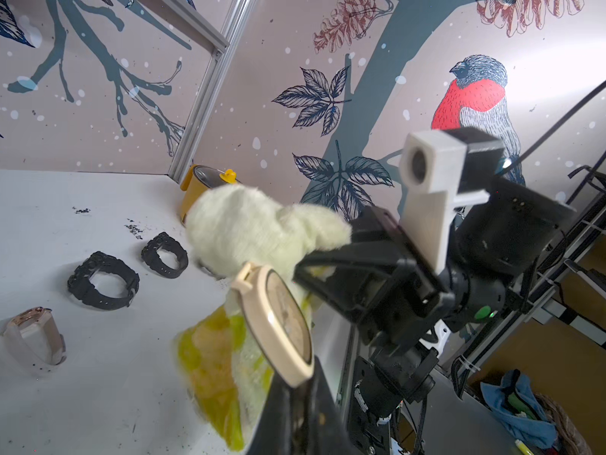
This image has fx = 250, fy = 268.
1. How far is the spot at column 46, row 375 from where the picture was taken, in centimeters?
25.6 cm from the camera.
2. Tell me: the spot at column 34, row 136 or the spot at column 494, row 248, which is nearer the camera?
Closer: the spot at column 494, row 248
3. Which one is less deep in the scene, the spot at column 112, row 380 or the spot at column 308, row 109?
Looks like the spot at column 112, row 380.
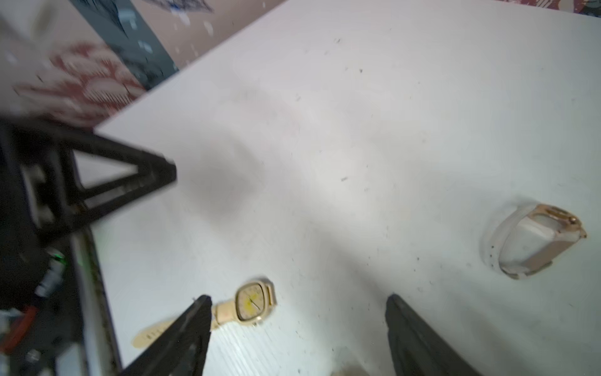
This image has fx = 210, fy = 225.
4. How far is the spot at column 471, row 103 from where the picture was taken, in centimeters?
26.8 cm from the camera.
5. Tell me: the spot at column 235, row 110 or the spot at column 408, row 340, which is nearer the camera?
Closer: the spot at column 408, row 340
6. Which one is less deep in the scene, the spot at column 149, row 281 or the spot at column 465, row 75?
Looks like the spot at column 149, row 281.
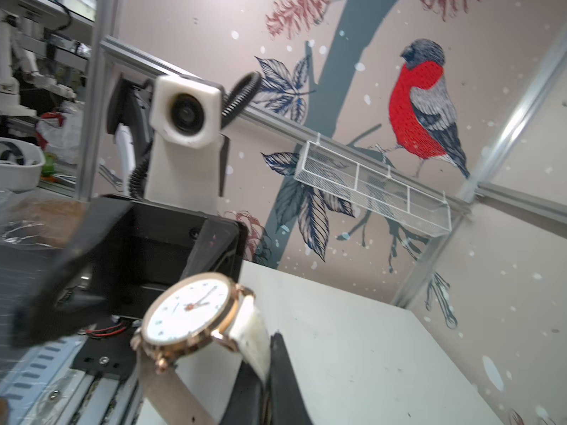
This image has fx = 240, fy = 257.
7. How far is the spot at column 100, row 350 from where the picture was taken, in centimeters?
30.3 cm from the camera.
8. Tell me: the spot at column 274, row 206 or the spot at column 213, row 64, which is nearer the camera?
Closer: the spot at column 213, row 64
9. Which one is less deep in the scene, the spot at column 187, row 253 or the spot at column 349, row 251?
Looks like the spot at column 187, row 253.
